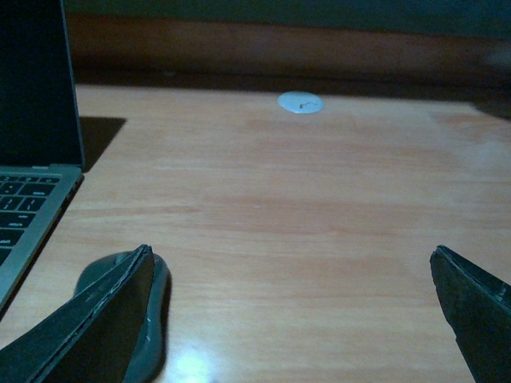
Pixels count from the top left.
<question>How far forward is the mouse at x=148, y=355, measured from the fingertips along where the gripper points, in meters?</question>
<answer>0.043 meters from the fingertips.</answer>
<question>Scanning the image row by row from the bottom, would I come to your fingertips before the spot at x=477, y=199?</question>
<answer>Yes.</answer>
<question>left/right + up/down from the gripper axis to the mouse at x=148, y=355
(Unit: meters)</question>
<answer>It's 0.074 meters left and 0.115 meters down in the gripper's frame.</answer>
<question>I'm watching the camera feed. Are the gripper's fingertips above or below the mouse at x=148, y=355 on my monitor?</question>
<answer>The gripper's fingertips appear above the mouse at x=148, y=355 in the picture.</answer>
